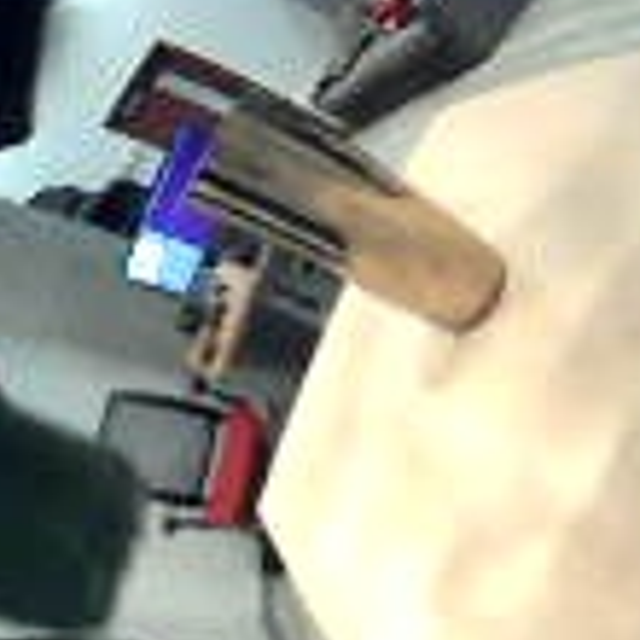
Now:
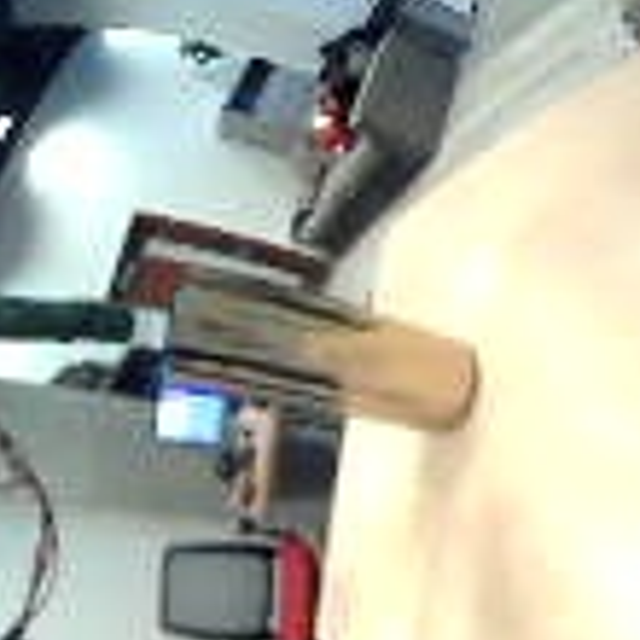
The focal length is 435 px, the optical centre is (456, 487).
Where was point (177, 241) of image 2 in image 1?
[192, 78]
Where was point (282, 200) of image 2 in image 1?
[314, 61]
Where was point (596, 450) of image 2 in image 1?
[606, 389]
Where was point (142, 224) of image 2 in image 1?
[161, 54]
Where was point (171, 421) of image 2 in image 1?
[143, 263]
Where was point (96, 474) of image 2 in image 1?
[53, 302]
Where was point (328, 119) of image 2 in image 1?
out of view
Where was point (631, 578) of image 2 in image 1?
[609, 519]
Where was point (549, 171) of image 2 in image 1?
[630, 108]
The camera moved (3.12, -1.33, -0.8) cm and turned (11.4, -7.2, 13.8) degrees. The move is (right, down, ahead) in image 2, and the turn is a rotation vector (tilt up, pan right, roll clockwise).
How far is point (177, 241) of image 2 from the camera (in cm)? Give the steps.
In image 1: (192, 78)
Lens distortion: too large to triangulate
Depth ≈ 322.9 cm
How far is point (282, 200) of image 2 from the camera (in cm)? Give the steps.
In image 1: (314, 61)
Lens distortion: too large to triangulate
Depth ≈ 363.4 cm
